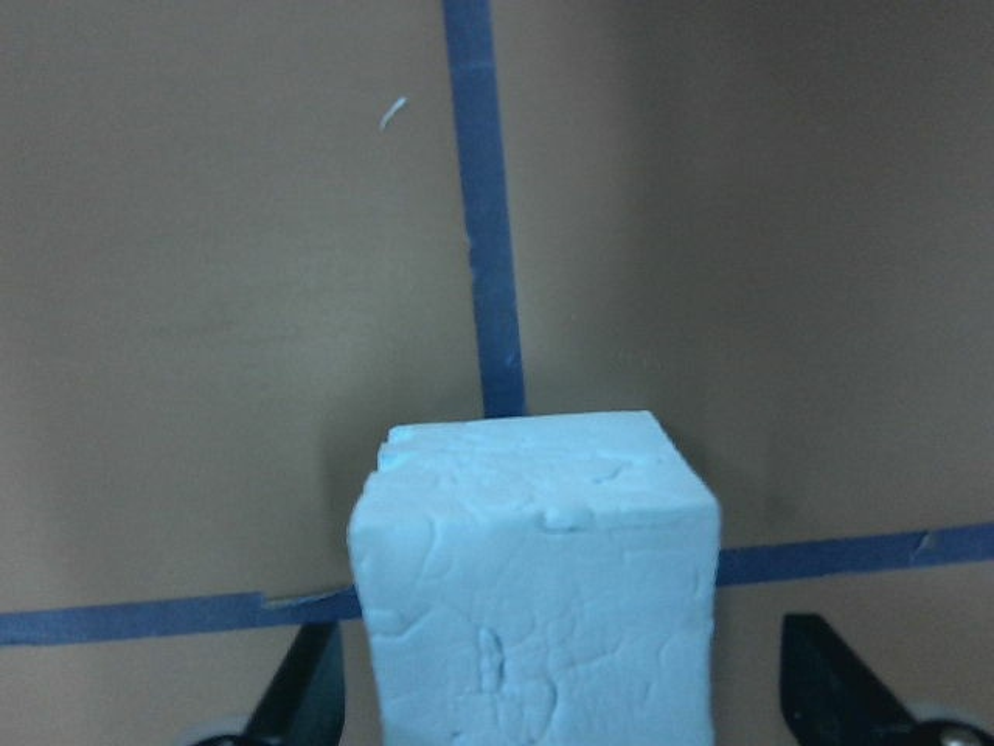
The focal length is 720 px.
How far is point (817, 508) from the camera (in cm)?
17.5
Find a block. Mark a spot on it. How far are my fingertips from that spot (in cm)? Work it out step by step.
Where the fingertips would meet: pixel (556, 634), depth: about 16.0 cm
Block: pixel (533, 555), depth: about 11.4 cm
Ahead = object depth - fingertip depth = 11.4 - 16.0 = -4.6 cm
Right of the fingertips: about -0.7 cm
Down from the fingertips: about -2.9 cm
Total distance = sqrt(ahead^2 + right^2 + down^2) = sqrt((-4.6)^2 + (-0.7)^2 + (-2.9)^2) = 5.5 cm
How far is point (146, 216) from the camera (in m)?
0.159
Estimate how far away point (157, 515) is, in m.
0.174
